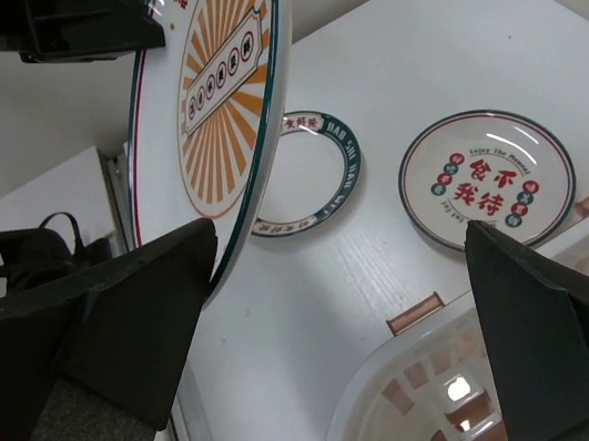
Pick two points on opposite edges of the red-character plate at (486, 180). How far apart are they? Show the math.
Actual size ≈ 20.0 cm
Opposite edges: (398, 187), (573, 171)
Size in pixels = √((573 - 398)² + (187 - 171)²) = 176 px
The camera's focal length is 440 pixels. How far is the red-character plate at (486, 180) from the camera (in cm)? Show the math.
Depth = focal length · actual size / size in pixels = 440 · 20.0 / 176 = 50.0 cm
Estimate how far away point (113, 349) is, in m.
0.09
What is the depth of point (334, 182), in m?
0.57
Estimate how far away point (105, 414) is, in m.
0.09
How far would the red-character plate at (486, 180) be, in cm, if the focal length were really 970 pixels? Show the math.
Depth = focal length · actual size / size in pixels = 970 · 20.0 / 176 = 110.2 cm
